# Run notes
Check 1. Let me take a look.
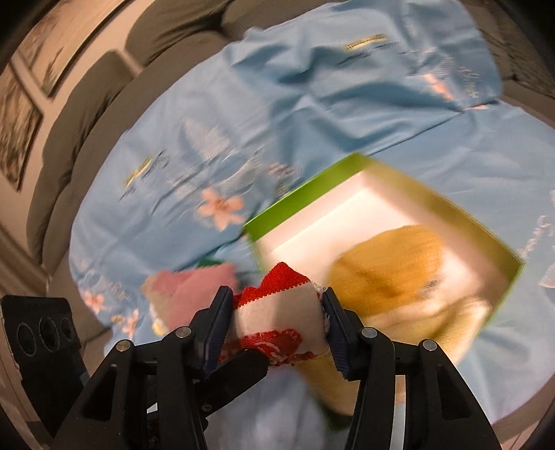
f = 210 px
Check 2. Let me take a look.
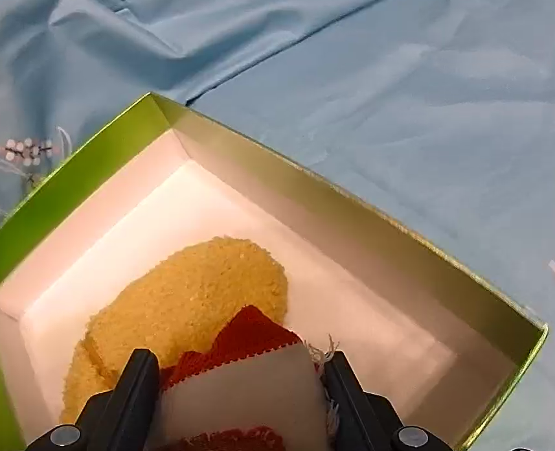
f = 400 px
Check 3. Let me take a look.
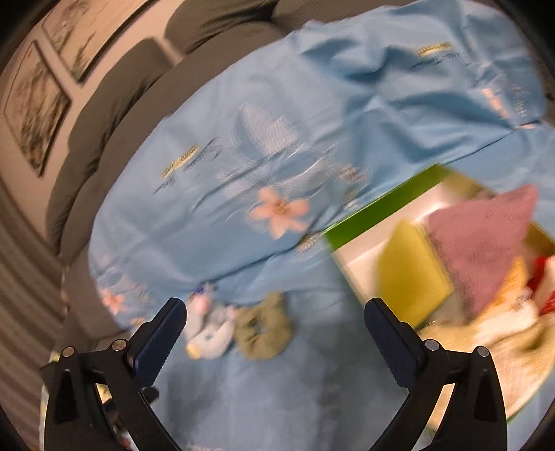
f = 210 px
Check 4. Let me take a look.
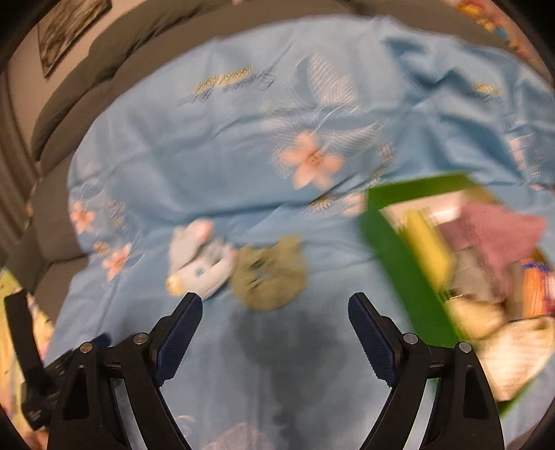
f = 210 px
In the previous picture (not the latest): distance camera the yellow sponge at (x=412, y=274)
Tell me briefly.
Depth: 15.2 centimetres.
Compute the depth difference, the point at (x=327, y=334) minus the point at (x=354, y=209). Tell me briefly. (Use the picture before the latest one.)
Close to -12.5 centimetres.
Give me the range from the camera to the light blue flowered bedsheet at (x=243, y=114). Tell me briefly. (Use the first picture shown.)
Roughly 31.4 centimetres from the viewpoint.
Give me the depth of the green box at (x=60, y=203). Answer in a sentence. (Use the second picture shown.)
The camera is 25.5 centimetres from the green box at (x=60, y=203).
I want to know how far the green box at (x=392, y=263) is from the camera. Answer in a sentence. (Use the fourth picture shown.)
Its depth is about 19.8 centimetres.
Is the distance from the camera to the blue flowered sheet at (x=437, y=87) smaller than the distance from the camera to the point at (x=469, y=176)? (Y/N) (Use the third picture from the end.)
N
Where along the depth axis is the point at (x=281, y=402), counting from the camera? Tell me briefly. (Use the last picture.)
Approximately 15.8 centimetres.
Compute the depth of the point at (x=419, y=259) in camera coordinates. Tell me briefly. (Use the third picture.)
15.1 centimetres, roughly.
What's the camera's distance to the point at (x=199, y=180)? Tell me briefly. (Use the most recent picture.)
Depth: 36.7 centimetres.
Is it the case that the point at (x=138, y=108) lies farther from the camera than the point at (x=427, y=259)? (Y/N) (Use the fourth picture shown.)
Y
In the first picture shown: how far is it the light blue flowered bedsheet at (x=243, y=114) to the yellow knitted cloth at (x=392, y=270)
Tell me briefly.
roughly 31.9 centimetres
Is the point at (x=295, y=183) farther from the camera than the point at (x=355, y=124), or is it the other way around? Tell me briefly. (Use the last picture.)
The point at (x=295, y=183).
